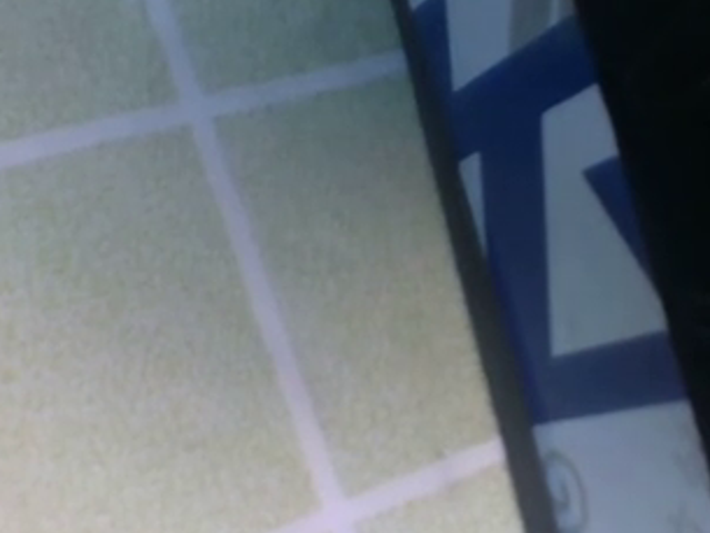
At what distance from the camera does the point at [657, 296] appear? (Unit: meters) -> roughly 0.133 m
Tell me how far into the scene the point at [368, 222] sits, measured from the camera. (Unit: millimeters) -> roughly 158 mm
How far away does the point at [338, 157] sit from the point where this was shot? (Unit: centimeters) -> roughly 15.9 cm
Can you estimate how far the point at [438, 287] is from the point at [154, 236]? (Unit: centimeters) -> roughly 3.2 cm
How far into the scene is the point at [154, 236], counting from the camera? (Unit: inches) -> roughly 5.9 in
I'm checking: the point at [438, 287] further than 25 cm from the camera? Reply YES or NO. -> NO
